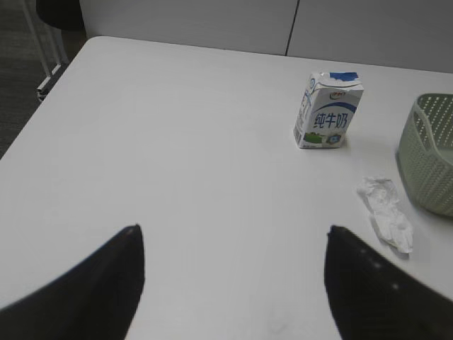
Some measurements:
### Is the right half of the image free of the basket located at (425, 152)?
no

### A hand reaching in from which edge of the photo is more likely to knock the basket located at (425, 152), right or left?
right

